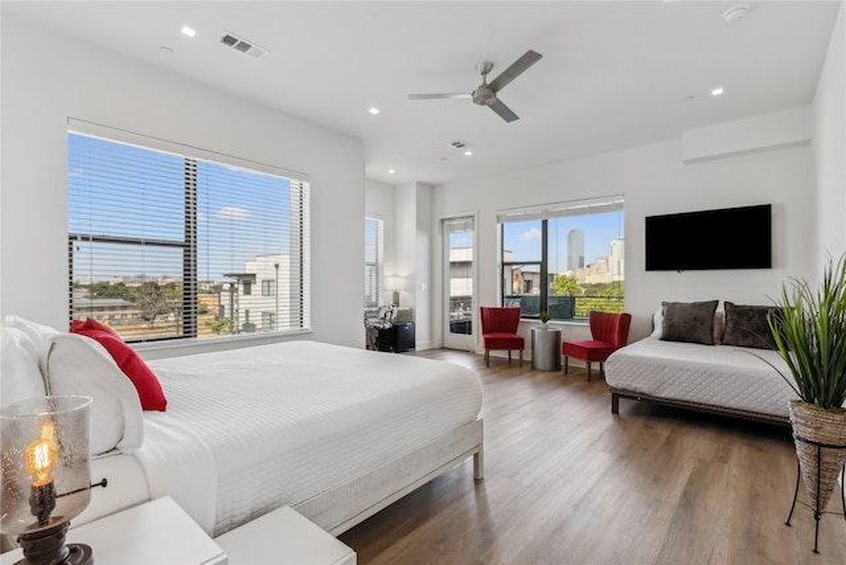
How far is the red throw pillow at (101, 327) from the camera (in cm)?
195.5
